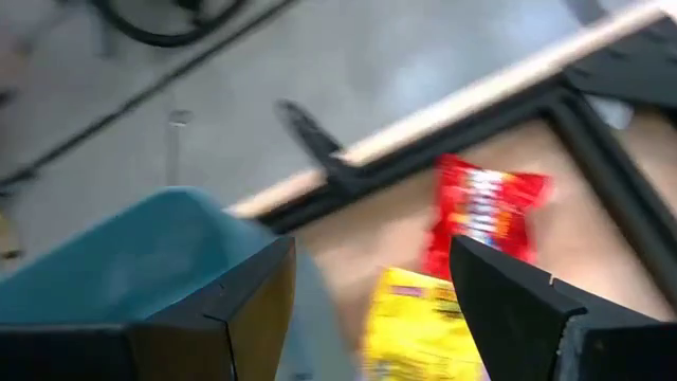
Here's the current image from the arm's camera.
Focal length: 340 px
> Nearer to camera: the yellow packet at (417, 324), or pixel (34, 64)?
The yellow packet at (417, 324) is the nearer one.
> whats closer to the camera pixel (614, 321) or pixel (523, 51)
Pixel (614, 321) is closer.
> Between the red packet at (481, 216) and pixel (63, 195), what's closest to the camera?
The nearer one is the red packet at (481, 216).
